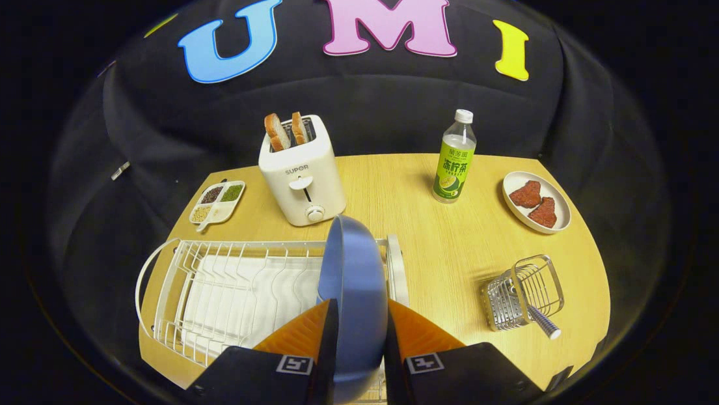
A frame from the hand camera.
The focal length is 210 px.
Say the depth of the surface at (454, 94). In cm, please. 49.2 cm.
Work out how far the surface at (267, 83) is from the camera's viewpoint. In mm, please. 430 mm.
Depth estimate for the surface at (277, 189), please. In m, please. 0.317 m.
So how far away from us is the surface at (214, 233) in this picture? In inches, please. 15.6 in.
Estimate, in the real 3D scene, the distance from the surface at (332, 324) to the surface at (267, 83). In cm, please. 58.7 cm.
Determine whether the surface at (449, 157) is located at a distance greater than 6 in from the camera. Yep.
